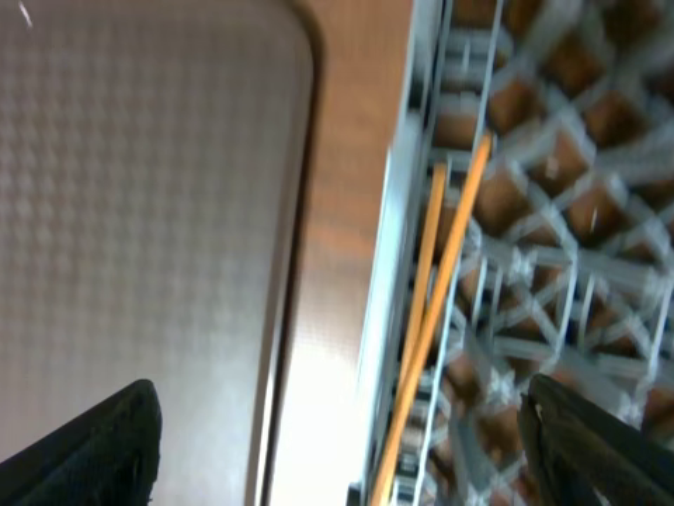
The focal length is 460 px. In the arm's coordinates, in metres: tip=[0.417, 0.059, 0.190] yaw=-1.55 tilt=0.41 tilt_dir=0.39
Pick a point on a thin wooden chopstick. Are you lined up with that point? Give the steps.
Thin wooden chopstick: pixel (482, 152)
Going straight down, the gripper lands at: (370, 321)
Error right in the picture ~ 0.057 m
Error up in the picture ~ 0.083 m
Picture right, in the arm's axes = (cos(yaw), sin(yaw)) = (cos(-1.55), sin(-1.55)) = (0.021, -1.000)
Picture up, in the arm's axes = (-sin(yaw), cos(yaw)) = (1.000, 0.021)
Move = error right * picture right + error up * picture up = 0.057 * (0.021, -1.000) + 0.083 * (1.000, 0.021) = (0.084, -0.055) m
New position = tip + move = (0.417, 0.059) + (0.084, -0.055) = (0.501, 0.004) m
Length of the move = sqrt(0.084**2 + (-0.055)**2) = 0.100 m
Lined up (within 0.02 m)? 0.100 >= 0.02, so no
